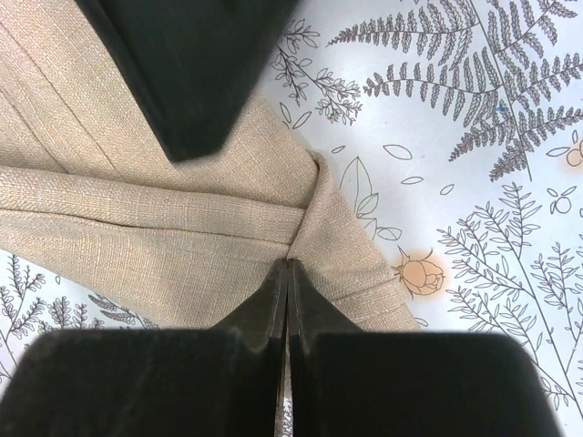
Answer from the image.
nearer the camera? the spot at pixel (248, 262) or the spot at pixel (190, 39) Looking at the spot at pixel (248, 262) and the spot at pixel (190, 39), the camera sits closer to the spot at pixel (190, 39).
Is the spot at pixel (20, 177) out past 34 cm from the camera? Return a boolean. False
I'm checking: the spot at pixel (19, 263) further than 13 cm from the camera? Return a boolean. True
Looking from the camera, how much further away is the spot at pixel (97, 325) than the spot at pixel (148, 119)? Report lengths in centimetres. The front-to-back separation from the spot at pixel (148, 119) back to the spot at pixel (97, 325) is 10.0 cm.
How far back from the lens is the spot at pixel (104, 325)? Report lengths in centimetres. The distance between the lens and the spot at pixel (104, 325) is 17.2 cm.
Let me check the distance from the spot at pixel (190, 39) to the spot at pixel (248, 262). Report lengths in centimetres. The actual distance between the spot at pixel (190, 39) and the spot at pixel (248, 262) is close to 9.9 cm.
